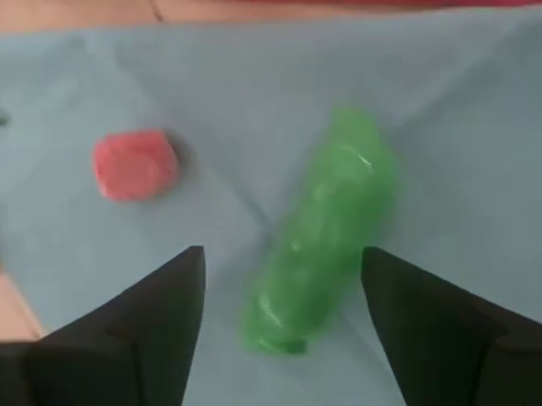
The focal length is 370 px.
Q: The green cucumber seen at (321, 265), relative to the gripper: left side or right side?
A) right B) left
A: A) right
